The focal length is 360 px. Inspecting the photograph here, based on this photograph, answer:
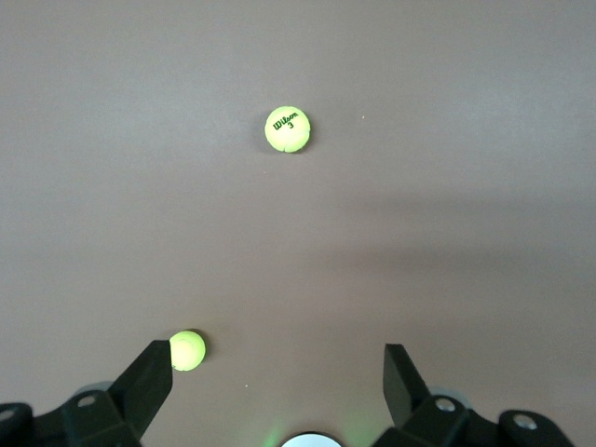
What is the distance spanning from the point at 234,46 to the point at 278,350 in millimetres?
525

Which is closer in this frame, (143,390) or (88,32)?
(143,390)

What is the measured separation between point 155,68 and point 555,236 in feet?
2.363

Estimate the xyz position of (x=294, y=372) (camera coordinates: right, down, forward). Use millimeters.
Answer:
(-12, 272, 673)

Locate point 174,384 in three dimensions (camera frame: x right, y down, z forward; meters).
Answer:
(-0.240, 0.298, 0.683)

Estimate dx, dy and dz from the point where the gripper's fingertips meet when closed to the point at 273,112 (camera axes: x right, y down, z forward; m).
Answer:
(-0.031, -0.235, 0.376)

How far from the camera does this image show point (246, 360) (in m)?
0.670

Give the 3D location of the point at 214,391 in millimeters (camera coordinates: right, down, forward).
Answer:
(-164, 313, 684)

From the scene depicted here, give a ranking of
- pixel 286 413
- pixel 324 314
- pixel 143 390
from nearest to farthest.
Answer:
pixel 143 390
pixel 324 314
pixel 286 413

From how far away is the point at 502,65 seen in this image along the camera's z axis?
0.561 metres

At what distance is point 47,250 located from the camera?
633 mm

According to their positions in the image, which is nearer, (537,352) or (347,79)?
(347,79)

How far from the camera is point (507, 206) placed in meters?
0.605

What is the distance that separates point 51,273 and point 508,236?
0.807 meters

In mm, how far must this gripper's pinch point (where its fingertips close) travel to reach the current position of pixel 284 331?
508

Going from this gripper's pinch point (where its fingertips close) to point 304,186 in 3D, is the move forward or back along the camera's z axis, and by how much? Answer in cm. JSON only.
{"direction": "forward", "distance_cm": 43.9}

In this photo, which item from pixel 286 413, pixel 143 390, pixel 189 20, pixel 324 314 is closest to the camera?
pixel 143 390

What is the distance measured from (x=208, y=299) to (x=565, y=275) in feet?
2.076

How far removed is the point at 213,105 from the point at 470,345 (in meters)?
0.617

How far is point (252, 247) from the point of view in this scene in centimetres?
62.6

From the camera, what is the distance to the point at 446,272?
24.78 inches

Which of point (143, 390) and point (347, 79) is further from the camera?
point (347, 79)

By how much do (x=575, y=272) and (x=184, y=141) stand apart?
70.8 centimetres

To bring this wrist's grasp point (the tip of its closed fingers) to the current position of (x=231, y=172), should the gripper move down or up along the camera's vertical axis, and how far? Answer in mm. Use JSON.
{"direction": "up", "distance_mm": 153}

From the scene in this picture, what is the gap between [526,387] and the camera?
26.46 inches

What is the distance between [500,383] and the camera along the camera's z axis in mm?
671

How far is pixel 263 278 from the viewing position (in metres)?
0.637
